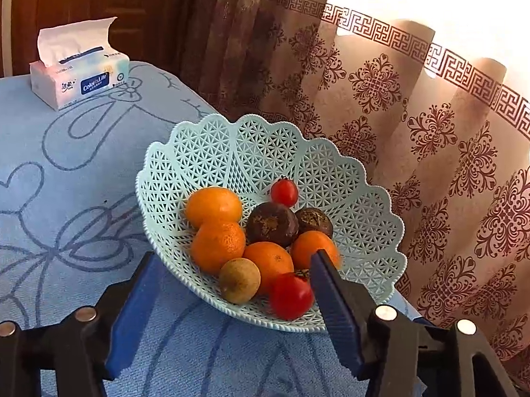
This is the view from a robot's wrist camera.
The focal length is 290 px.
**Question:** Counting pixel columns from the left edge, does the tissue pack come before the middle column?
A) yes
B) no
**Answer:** A

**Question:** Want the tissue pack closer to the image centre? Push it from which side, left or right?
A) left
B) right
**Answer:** A

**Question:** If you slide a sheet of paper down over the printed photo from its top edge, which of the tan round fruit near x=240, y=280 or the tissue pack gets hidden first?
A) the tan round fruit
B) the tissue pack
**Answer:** B

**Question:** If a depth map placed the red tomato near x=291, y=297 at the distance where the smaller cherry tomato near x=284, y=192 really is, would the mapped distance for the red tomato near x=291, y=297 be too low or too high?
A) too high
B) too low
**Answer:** A

